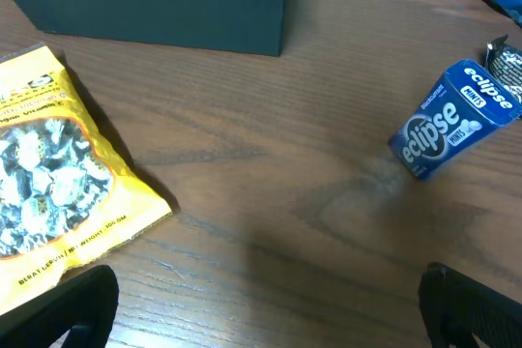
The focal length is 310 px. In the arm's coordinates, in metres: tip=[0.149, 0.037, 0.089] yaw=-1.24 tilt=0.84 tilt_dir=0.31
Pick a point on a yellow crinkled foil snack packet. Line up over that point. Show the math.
Yellow crinkled foil snack packet: at (57, 202)
Going straight down, the gripper lands at: (262, 297)
Error right in the image ≈ -0.121 m
Error up in the image ≈ 0.050 m
Image right, in the arm's axes = (cos(yaw), sin(yaw)) = (cos(-1.24), sin(-1.24)) = (0.325, -0.946)
Image up, in the arm's axes = (-sin(yaw), cos(yaw)) = (0.946, 0.325)
Move = error right × image right + error up × image up = -0.121 × (0.325, -0.946) + 0.050 × (0.946, 0.325) = (0.008, 0.131) m
New position = tip + move = (0.149, 0.037) + (0.008, 0.131) = (0.157, 0.168) m
Distance to move = √(0.008² + 0.131²) = 0.131 m
Lined up to begin with (within 0.02 m)? 0.131 ≥ 0.02, so no
